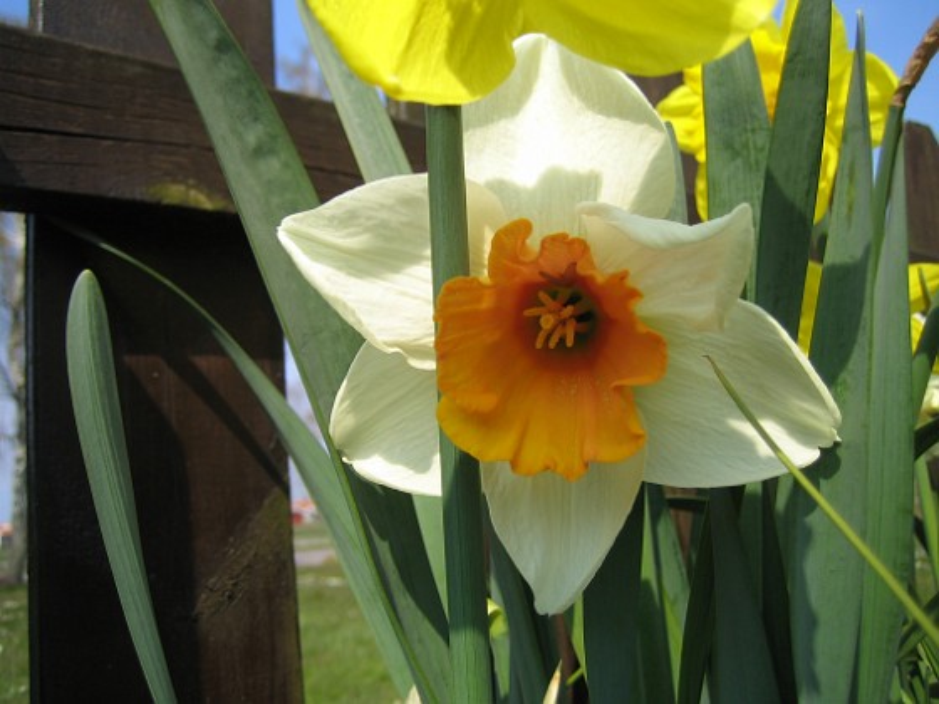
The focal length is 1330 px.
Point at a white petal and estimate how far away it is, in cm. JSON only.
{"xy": [383, 258], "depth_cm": 20.3}
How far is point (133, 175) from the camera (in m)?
0.34
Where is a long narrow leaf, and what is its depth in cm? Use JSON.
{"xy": [312, 478], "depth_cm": 25.4}
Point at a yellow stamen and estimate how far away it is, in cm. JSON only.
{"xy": [559, 319], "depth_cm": 21.3}
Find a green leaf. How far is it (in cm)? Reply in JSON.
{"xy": [887, 448], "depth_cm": 20.8}
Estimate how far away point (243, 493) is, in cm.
37.1
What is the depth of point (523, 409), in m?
0.20
